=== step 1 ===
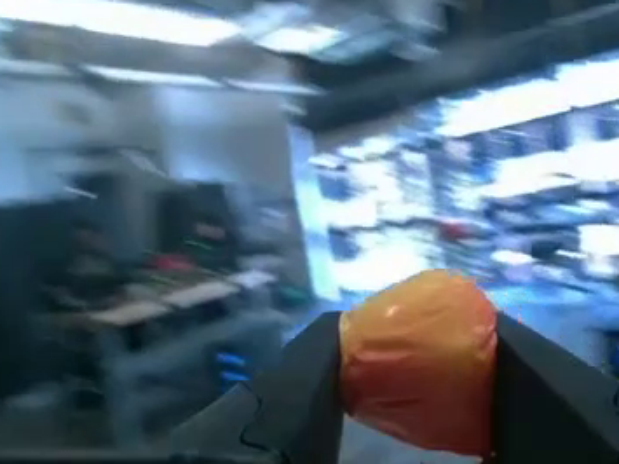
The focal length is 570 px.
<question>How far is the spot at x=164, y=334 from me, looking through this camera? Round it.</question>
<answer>Its depth is about 3.8 m.</answer>
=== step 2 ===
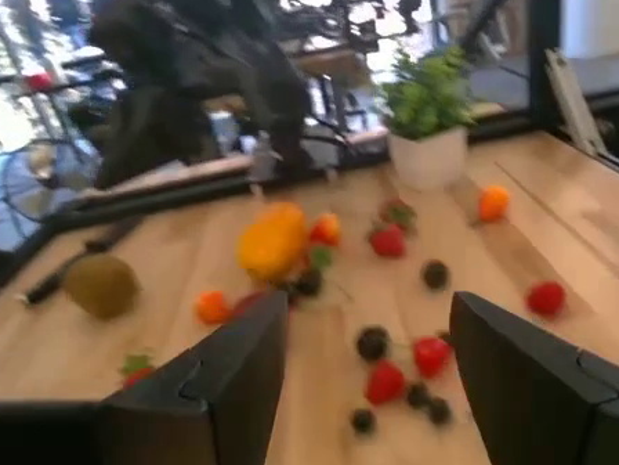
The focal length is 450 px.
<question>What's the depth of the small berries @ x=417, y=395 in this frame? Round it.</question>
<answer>Depth: 0.3 m.</answer>
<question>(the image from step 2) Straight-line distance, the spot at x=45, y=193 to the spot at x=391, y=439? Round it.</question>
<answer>~3.4 m</answer>
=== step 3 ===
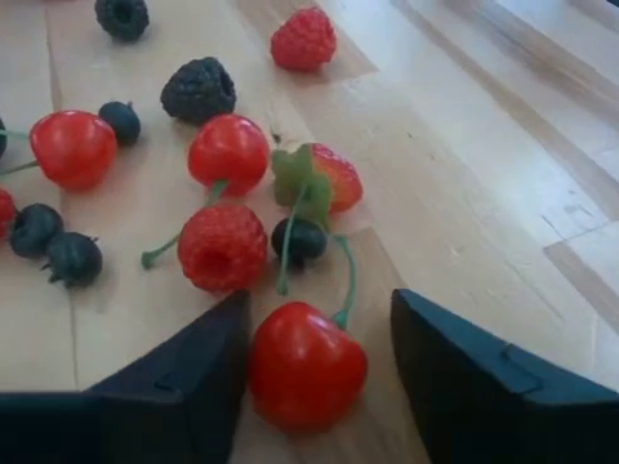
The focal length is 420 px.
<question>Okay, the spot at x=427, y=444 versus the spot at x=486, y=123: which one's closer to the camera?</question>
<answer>The spot at x=427, y=444 is the nearer one.</answer>
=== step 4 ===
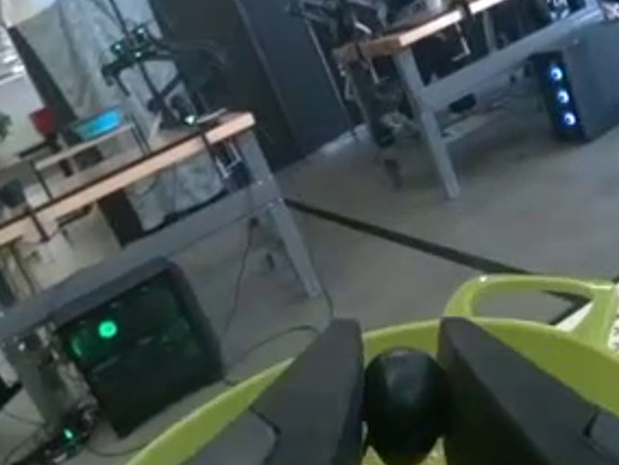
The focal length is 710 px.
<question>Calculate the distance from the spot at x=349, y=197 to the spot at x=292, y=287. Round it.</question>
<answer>My estimate is 1.1 m.</answer>
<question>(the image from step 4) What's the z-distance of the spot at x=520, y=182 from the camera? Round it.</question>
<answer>Looks like 3.5 m.</answer>
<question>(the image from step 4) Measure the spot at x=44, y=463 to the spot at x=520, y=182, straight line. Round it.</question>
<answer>About 2.5 m apart.</answer>
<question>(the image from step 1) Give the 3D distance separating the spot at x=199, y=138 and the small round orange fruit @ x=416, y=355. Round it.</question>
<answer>Straight line: 4.3 m.</answer>
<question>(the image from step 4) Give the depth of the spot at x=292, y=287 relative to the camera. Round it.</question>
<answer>About 3.4 m.</answer>
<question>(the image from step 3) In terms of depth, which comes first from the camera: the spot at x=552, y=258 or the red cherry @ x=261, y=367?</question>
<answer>I'd say the red cherry @ x=261, y=367.</answer>
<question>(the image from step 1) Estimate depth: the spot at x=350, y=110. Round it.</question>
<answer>The depth is 4.5 m.</answer>
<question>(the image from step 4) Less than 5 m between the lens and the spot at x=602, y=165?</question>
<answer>Yes</answer>
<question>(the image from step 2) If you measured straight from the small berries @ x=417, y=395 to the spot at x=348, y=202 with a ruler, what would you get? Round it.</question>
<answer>Close to 0.3 m.</answer>
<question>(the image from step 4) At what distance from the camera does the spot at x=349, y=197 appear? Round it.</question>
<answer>I'd say 4.4 m.</answer>
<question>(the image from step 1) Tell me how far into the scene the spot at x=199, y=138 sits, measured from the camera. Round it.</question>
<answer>About 4.2 m from the camera.</answer>
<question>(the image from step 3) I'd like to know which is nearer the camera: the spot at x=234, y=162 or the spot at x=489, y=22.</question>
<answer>Pretty sure it's the spot at x=234, y=162.</answer>
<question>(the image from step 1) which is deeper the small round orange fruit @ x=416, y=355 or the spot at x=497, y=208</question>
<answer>The spot at x=497, y=208, by depth.</answer>
